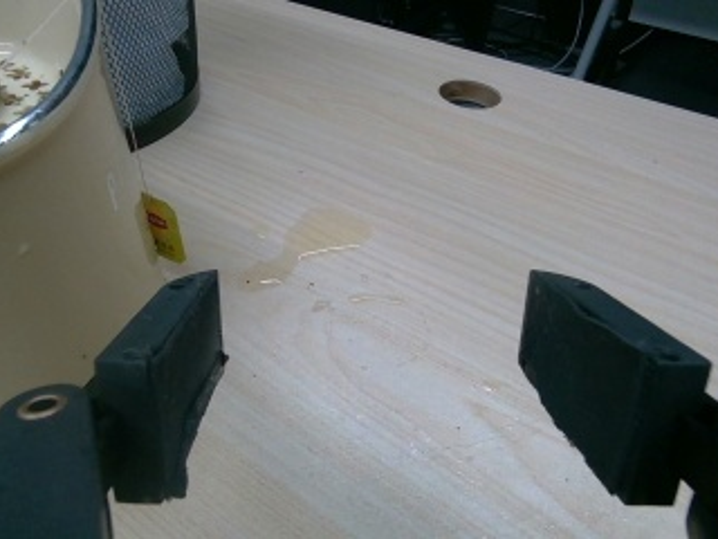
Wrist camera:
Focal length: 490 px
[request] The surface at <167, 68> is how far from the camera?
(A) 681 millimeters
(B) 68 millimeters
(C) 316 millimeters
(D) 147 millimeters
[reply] (C)
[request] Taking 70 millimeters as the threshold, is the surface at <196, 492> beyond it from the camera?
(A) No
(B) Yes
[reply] (B)
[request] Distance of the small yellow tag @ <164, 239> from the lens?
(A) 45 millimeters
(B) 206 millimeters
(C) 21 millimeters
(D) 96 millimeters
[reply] (B)
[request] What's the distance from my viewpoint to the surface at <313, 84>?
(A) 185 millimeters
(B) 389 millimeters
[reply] (B)
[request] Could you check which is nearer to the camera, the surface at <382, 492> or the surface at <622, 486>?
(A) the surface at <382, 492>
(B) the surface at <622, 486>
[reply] (B)
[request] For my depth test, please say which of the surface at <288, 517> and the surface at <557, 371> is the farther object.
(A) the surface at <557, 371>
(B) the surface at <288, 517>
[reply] (B)
